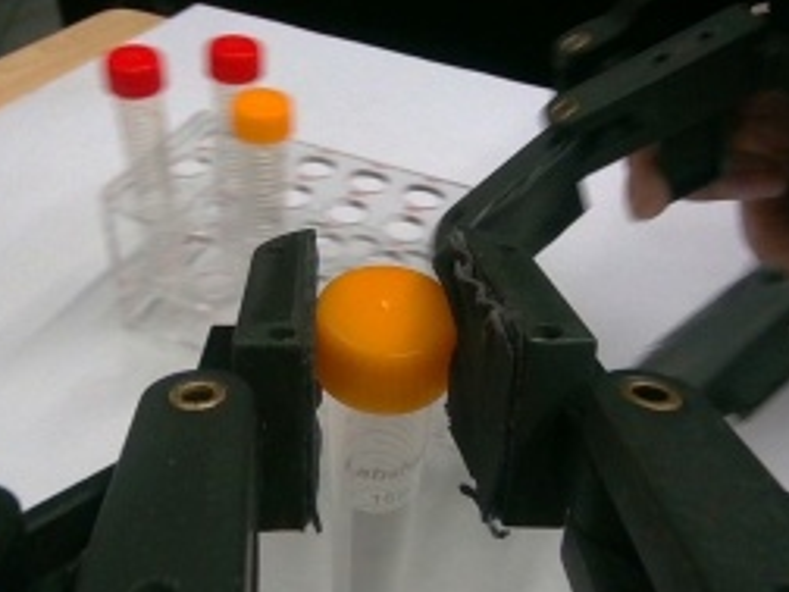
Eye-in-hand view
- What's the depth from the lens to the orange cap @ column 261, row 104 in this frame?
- 224 mm.
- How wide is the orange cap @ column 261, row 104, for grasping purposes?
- 18 mm.
